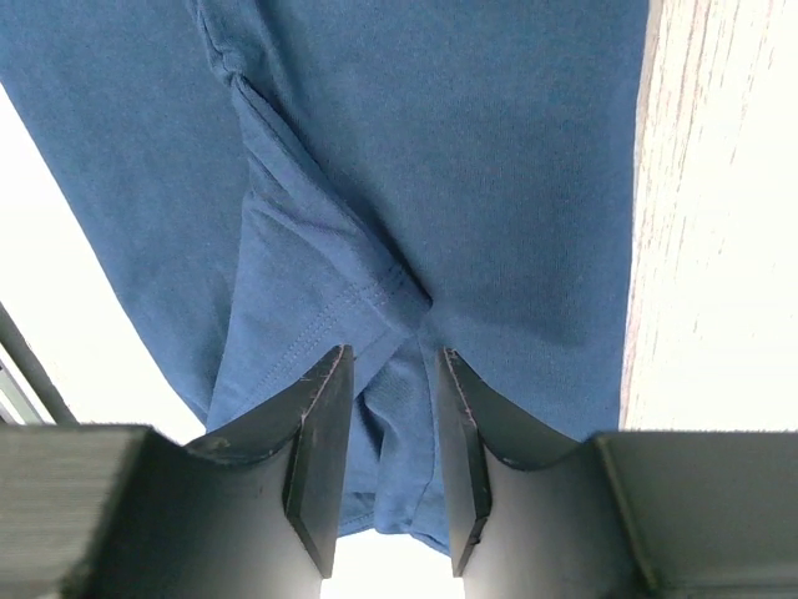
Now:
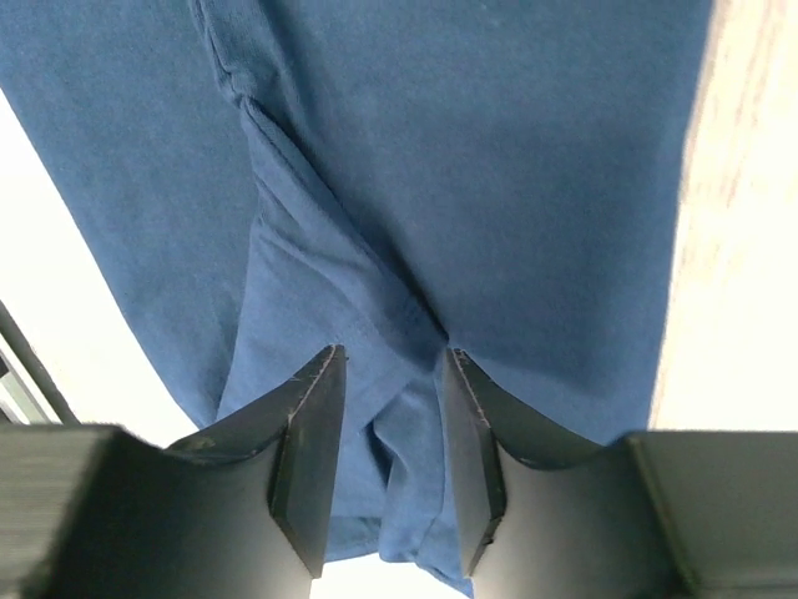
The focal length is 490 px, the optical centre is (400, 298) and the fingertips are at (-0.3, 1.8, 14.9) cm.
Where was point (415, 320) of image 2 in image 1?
[400, 283]
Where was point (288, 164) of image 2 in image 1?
[278, 136]
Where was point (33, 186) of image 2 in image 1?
[29, 176]
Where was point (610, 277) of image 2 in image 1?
[575, 228]
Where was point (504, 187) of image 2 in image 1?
[476, 151]
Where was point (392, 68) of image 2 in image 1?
[370, 44]
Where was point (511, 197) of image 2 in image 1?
[483, 161]
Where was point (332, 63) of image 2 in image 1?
[315, 42]
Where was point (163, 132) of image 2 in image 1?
[157, 117]
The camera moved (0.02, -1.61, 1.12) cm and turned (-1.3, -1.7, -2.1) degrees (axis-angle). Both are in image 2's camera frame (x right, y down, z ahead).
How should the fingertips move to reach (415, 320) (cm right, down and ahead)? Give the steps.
In image 1: (400, 283)
Lens distortion: small
With the camera's turn undone = (400, 283) rotated by (1.3, 1.7, 2.1) degrees = (415, 272)
Parallax in y = 272 - 320 = -48 px
Pixels from centre = 272 - 298 = -26 px
Depth = (focal length * move down - pixels from centre * move ahead) / parallax = (490 * (-1.61) - (-26) * 1.12) / (-48) = (-788.9 - (-29.12)) / (-48) = -759.78 / (-48) = 15.8 cm
Right of the camera = (x - centre x) * depth / focal length = (415 - 400) * 15.8 / 490 = 0.5 cm
Down from the camera = (y - centre y) * depth / focal length = (320 - 298) * 15.8 / 490 = 0.7 cm
From the fingertips = (right, down, depth) - fingertips = (0.5, 0.7, 15.8) - (-0.3, 1.8, 14.9) = (0.8, -1.1, 0.9) cm
Between the fingers? maybe
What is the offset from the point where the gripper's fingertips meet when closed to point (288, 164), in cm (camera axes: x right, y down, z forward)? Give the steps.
In image 1: (278, 136)
Lens distortion: small
With the camera's turn undone = (278, 136) rotated by (1.3, 1.7, 2.1) degrees = (299, 121)
Parallax in y = 121 - 164 = -43 px
Pixels from centre = 121 - 298 = -177 px
Depth = (focal length * move down - pixels from centre * move ahead) / parallax = (490 * (-1.61) - (-177) * 1.12) / (-43) = (-788.9 - (-198.24)) / (-43) = -590.66 / (-43) = 13.7 cm
Right of the camera = (x - centre x) * depth / focal length = (288 - 400) * 13.7 / 490 = -3.1 cm
Down from the camera = (y - centre y) * depth / focal length = (164 - 298) * 13.7 / 490 = -3.7 cm
From the fingertips = (right, down, depth) - fingertips = (-3.1, -3.7, 13.7) - (-0.3, 1.8, 14.9) = (-2.8, -5.5, -1.2) cm
Between the fingers? no
